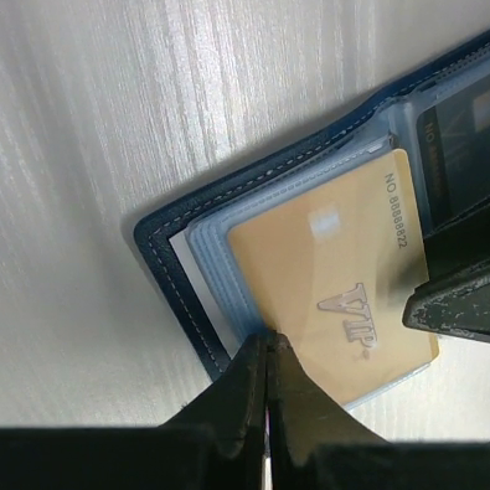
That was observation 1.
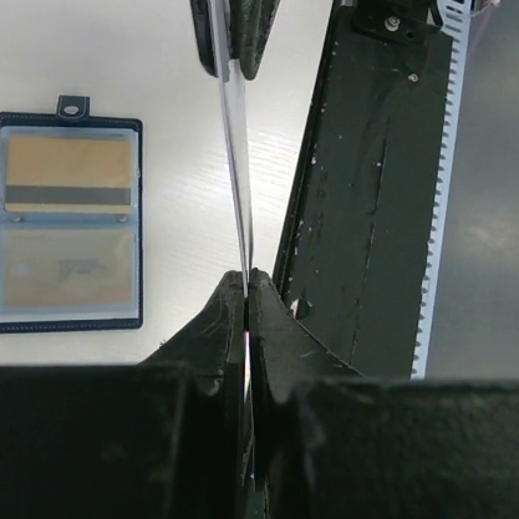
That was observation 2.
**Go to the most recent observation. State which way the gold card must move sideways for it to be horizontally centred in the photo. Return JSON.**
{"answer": "right"}

